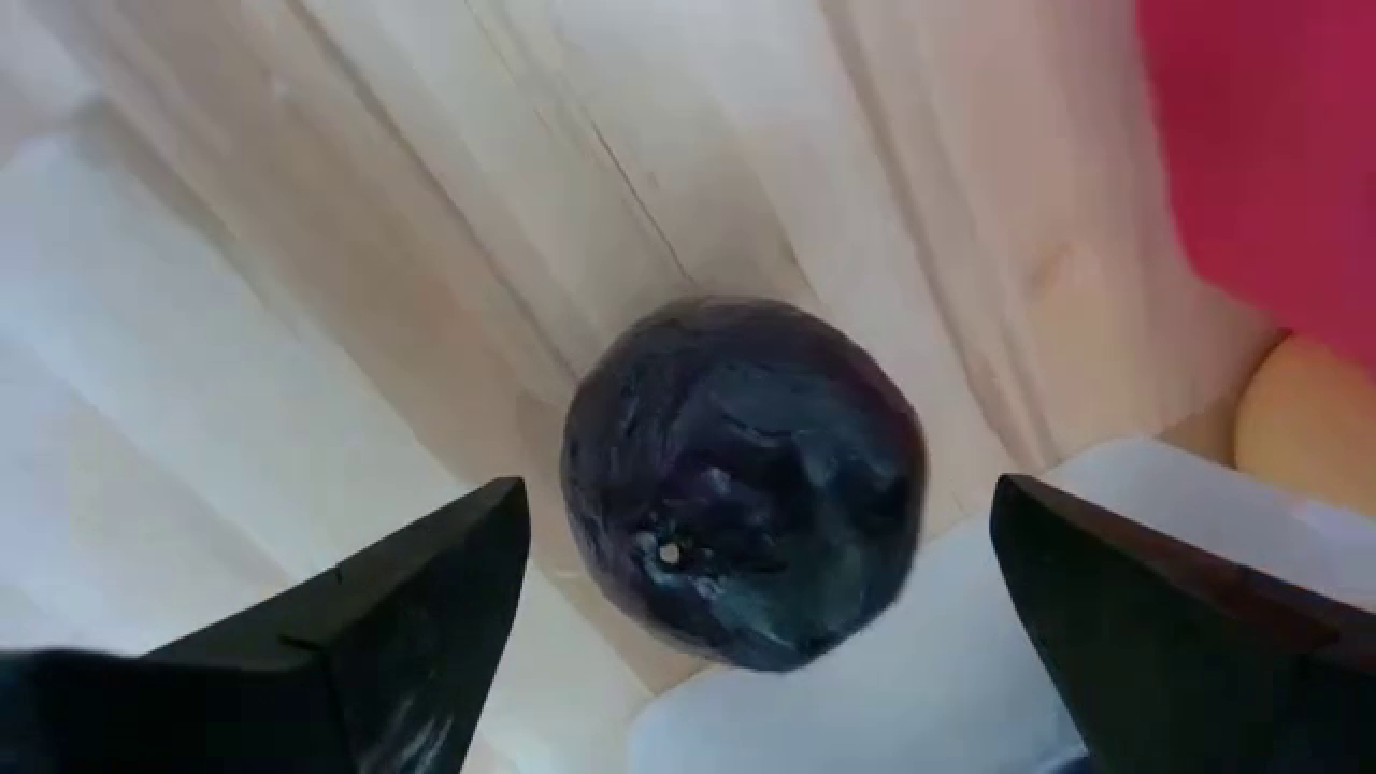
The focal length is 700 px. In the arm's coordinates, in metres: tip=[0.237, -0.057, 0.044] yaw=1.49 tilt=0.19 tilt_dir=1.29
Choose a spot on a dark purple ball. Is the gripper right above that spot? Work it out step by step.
Dark purple ball: at (740, 506)
Going straight down, the gripper lands at: (762, 510)
Gap right in the image ≈ -0.004 m
Gap up in the image ≈ 0.003 m
Image right, in the arm's axes = (cos(yaw), sin(yaw)) = (cos(1.49), sin(1.49)) = (0.081, 0.997)
Image up, in the arm's axes = (-sin(yaw), cos(yaw)) = (-0.997, 0.081)
Move = gap right × image right + gap up × image up = -0.004 × (0.081, 0.997) + 0.003 × (-0.997, 0.081) = (-0.003, -0.004) m
Goal = tip + move = (0.237, -0.057) + (-0.003, -0.004) = (0.234, -0.061) m
Distance to move = √((-0.003)² + (-0.004)²) = 0.005 m
Lined up (within 0.02 m)? 0.005 < 0.02, so yes
